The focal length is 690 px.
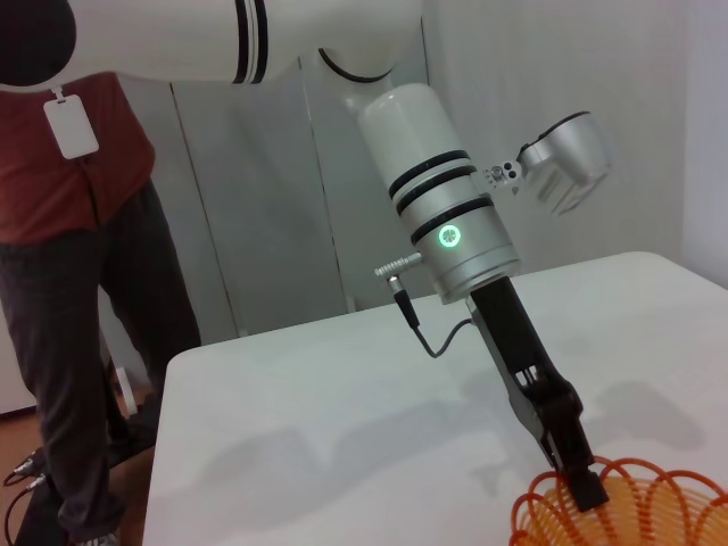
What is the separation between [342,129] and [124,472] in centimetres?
106.1

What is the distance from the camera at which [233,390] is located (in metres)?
0.684

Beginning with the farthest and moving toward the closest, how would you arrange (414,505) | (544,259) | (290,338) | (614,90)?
(544,259), (614,90), (290,338), (414,505)

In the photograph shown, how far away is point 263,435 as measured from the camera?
23.84 inches

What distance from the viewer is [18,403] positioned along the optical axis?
86.21 inches

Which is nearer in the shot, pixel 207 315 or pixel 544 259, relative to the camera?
pixel 544 259

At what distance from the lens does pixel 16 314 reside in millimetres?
1191

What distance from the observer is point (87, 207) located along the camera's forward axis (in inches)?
45.80

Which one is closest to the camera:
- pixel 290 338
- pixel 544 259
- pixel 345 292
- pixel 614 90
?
pixel 290 338

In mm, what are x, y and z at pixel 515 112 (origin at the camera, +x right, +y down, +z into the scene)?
(264, -300, 1268)

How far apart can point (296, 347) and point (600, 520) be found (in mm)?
416

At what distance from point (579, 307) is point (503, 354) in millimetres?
381

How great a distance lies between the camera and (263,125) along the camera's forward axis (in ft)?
6.059

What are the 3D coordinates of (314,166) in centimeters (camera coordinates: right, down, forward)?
(-16.0, -30.5, 193.0)

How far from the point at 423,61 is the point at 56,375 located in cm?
115.9

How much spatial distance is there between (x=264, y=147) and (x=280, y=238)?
270 millimetres

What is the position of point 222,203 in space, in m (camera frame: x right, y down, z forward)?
(-0.414, -0.200, 1.912)

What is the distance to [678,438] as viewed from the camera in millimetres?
533

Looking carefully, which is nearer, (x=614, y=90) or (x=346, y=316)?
(x=346, y=316)

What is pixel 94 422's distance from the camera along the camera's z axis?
4.427 ft

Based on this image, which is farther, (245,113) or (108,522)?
(245,113)

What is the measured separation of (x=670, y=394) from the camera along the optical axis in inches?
23.17

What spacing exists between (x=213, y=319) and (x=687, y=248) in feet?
4.901
